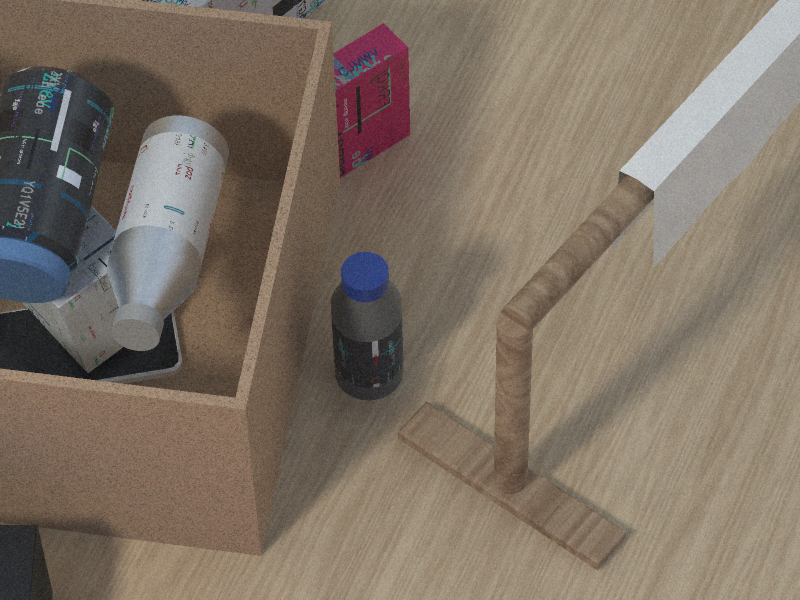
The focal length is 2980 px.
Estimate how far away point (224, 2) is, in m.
2.042
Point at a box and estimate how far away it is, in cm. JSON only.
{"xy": [371, 96], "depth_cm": 200.7}
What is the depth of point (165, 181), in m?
1.871
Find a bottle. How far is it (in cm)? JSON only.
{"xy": [164, 225], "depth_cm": 184.7}
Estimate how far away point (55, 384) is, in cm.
175.4
